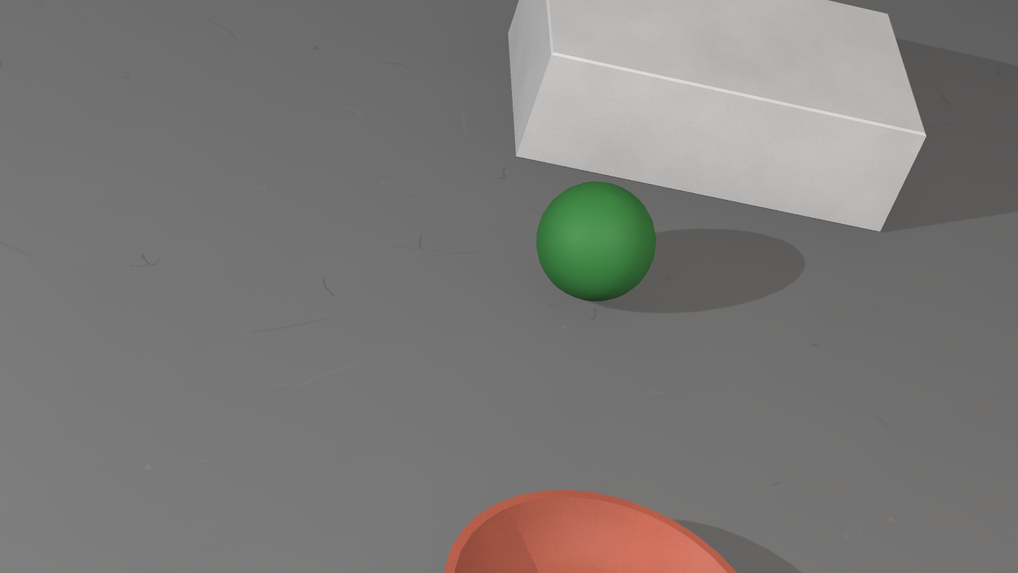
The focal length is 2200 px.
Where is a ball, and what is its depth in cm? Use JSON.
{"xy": [595, 241], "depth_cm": 76.6}
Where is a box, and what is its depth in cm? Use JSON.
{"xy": [720, 99], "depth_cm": 83.8}
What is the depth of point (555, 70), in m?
0.827
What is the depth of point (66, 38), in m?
0.830
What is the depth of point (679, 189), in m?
0.864
